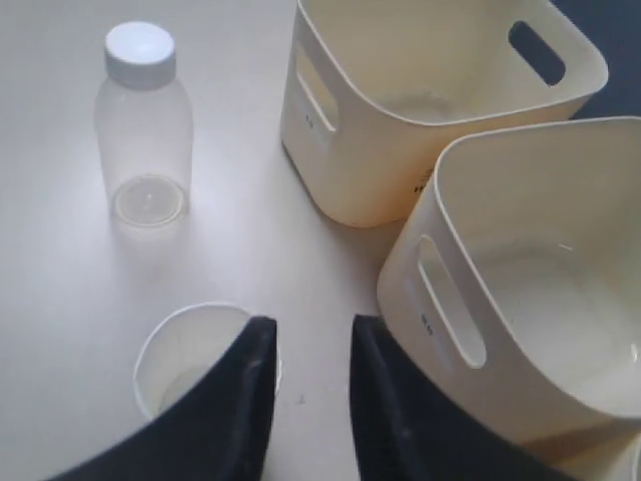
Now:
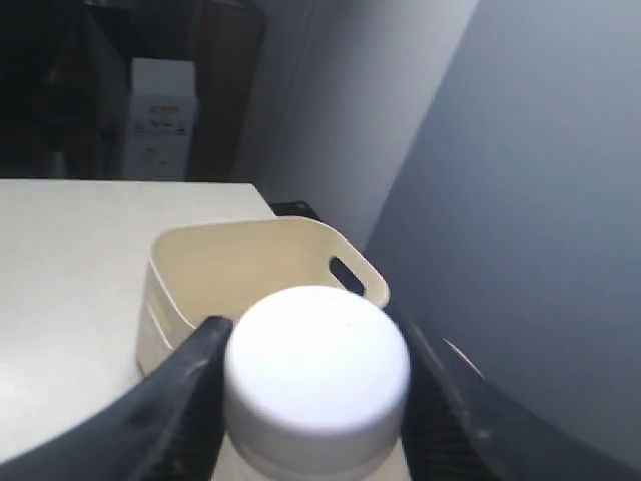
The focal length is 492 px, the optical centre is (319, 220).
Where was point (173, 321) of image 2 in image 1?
[340, 92]
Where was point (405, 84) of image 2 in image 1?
out of view
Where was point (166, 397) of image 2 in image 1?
on the gripper
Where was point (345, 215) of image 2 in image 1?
out of view
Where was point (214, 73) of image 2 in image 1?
out of view
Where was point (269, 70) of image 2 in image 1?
out of view
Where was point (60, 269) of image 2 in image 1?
[184, 33]
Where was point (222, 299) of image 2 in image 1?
[372, 77]
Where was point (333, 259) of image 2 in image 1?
[519, 27]
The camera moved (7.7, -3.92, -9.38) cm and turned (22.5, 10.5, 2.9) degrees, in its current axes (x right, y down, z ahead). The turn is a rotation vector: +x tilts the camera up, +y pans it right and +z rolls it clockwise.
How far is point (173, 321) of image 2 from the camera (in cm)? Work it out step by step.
Match in image 1: (340, 92)
Lens distortion: small
Corrected for the turn = (340, 92) rotated by (-22.5, -10.5, -2.9) degrees = (247, 290)
Parallax in x = 247 - 173 = 74 px
Pixels from centre = 247 - 319 = -72 px
Depth = (focal length * move right - pixels from centre * move ahead) / parallax = (492 * 7.7 - (-72) * (-9.38)) / 74 = (3788.4 - 675.36) / 74 = 3113.04 / 74 = 42.1 cm
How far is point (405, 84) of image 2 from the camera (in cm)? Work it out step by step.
Match in image 1: out of view, so can't triangulate
Estimated depth ≈ 112.1 cm
